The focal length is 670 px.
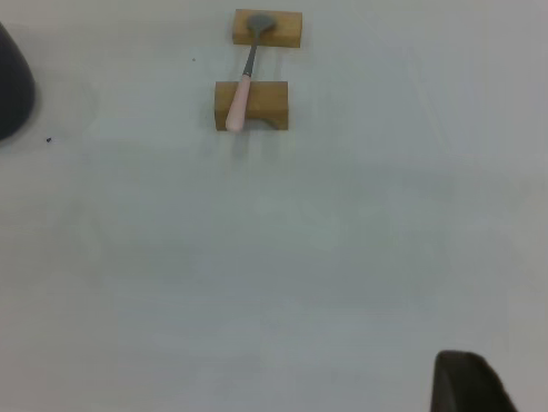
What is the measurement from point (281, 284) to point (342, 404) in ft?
0.318

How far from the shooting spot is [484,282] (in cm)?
51.1

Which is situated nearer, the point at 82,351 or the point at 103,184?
the point at 82,351

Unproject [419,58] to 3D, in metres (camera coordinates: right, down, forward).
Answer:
(0.131, -0.132, 0.615)

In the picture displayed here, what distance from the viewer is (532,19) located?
25.25 inches

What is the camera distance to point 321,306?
49.8 cm

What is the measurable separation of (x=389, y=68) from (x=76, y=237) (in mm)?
308

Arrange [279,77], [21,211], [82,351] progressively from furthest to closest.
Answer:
[279,77], [21,211], [82,351]

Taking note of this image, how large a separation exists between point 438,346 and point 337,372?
0.246ft

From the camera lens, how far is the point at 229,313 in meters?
0.494

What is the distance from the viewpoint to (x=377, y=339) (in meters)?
0.487

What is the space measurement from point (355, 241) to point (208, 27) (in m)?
0.252

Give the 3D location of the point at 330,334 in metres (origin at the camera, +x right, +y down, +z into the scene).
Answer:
(0.041, 0.093, 0.488)

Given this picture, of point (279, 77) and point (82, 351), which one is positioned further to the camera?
point (279, 77)

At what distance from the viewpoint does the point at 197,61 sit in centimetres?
60.9

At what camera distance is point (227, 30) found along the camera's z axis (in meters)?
0.627

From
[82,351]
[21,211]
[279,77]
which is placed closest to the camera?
[82,351]

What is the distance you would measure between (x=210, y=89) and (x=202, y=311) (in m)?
0.205

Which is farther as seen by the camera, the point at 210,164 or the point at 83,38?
the point at 83,38

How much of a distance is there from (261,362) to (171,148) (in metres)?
0.196

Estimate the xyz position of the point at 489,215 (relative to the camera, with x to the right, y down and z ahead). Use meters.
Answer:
(0.169, 0.008, 0.539)

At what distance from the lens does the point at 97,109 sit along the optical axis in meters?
0.580

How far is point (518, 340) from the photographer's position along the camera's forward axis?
48.9 cm
